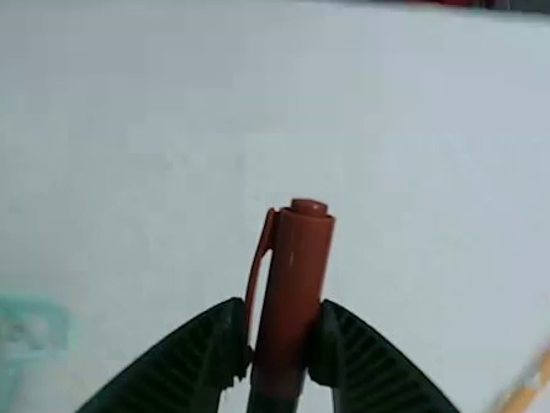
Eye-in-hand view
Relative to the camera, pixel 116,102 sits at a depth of 39.9 cm.
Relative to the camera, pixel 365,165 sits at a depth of 40.4 cm.
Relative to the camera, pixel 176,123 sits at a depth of 39.9 cm.
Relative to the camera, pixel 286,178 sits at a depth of 39.4 cm.
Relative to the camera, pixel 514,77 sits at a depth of 44.3 cm.
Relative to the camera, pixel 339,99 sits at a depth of 42.1 cm.
